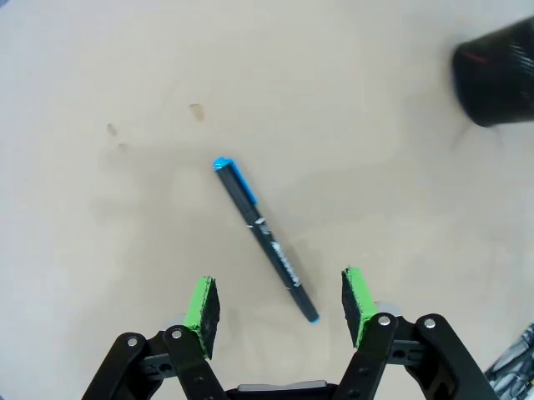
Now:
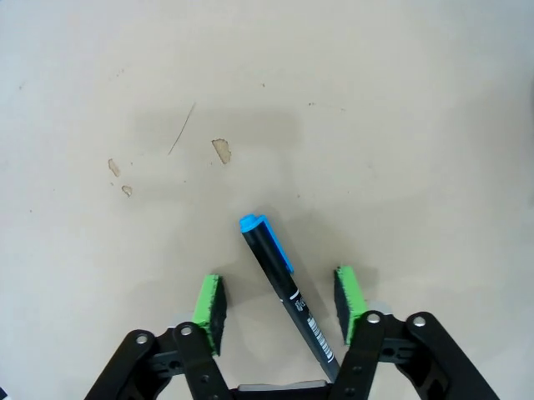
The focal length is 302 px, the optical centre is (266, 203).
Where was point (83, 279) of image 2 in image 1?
[78, 232]
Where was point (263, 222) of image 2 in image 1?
[232, 163]
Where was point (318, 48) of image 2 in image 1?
[266, 38]
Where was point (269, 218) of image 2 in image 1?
[235, 162]
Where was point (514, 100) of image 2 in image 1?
[425, 69]
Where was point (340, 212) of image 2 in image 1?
[289, 155]
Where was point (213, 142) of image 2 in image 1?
[190, 106]
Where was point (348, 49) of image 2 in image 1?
[288, 38]
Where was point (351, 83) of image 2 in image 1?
[291, 61]
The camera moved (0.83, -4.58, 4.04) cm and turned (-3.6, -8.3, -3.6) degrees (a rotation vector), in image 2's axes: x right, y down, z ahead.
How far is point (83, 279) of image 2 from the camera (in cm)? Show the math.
Match in image 1: (78, 232)
Lens distortion: too large to triangulate
Estimated depth ≈ 15.7 cm
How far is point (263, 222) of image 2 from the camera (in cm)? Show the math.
Match in image 1: (232, 163)
Lens distortion: small
With the camera's turn undone = (232, 163) rotated by (3.6, 8.3, 3.6) degrees = (279, 143)
Parallax in y = 143 − 222 = -79 px
Pixels from centre = 143 − 203 = -60 px
Depth = (focal length × move down − pixels from centre × move ahead) ÷ parallax = (302 × (-4.58) − (-60) × 4.04) ÷ (-79) = (-1383.16 − (-242.4)) ÷ (-79) = -1140.76 ÷ (-79) = 14.4 cm
